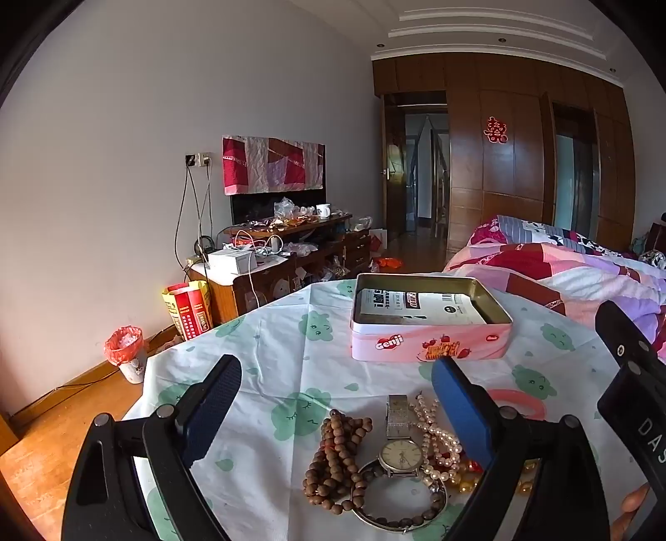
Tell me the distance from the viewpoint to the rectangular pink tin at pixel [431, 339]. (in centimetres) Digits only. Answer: 26.3
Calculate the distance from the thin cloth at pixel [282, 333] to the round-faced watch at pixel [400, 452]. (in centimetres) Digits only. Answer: 21.6
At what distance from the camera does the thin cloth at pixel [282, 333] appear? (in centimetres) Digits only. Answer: 32.5
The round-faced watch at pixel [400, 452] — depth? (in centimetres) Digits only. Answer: 15.0
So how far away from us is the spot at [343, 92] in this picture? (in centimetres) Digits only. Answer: 217.1
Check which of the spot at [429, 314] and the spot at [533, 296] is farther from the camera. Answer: spot at [533, 296]
